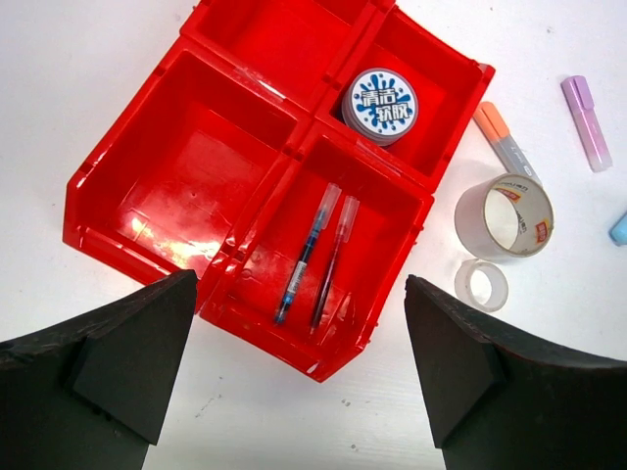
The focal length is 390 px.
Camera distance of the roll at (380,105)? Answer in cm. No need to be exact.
32 cm

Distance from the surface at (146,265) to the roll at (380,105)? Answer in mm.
229 mm

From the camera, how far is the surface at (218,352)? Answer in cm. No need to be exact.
34 cm

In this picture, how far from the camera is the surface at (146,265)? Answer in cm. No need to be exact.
29 cm

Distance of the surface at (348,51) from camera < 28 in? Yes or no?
yes

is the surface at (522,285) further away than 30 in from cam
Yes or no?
no

